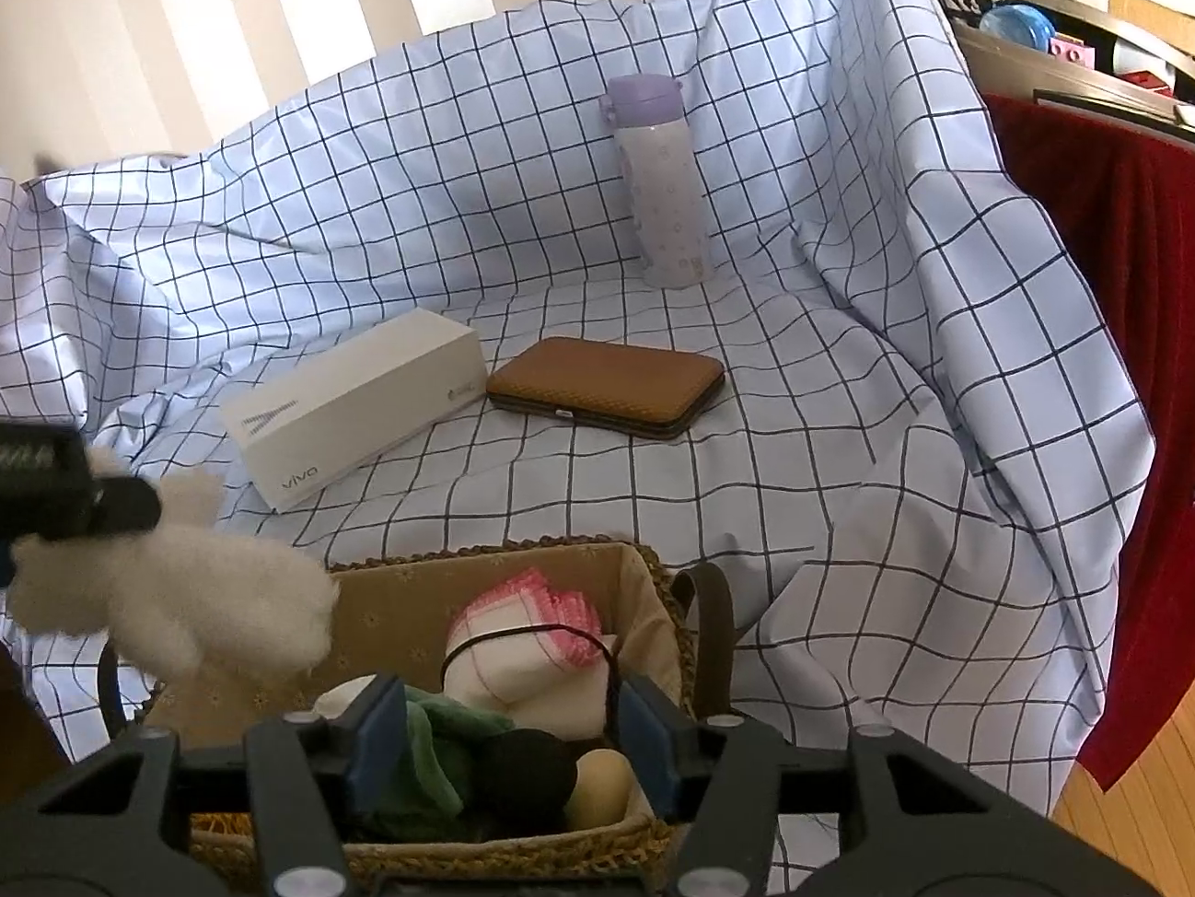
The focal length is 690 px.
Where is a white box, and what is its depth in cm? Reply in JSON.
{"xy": [312, 423], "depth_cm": 42.6}
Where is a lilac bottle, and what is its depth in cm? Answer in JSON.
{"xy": [639, 107], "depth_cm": 46.2}
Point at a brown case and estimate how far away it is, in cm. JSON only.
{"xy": [614, 386], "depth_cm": 41.6}
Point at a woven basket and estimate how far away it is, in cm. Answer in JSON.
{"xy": [624, 576], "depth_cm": 32.5}
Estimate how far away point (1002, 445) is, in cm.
27.4
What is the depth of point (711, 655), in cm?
22.5
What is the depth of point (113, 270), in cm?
60.4
